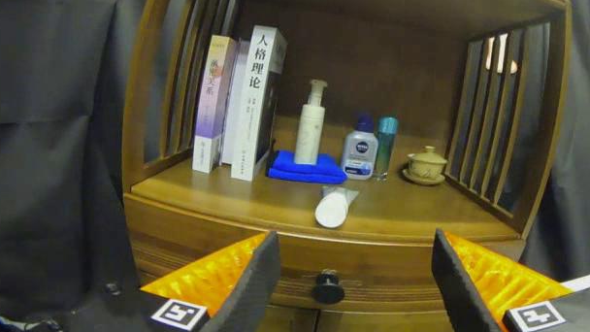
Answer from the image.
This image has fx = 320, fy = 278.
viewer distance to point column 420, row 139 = 68.8 cm
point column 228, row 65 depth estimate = 48.3 cm
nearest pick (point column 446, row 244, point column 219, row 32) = point column 446, row 244
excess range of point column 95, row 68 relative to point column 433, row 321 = 41.3 cm
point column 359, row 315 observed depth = 38.5 cm
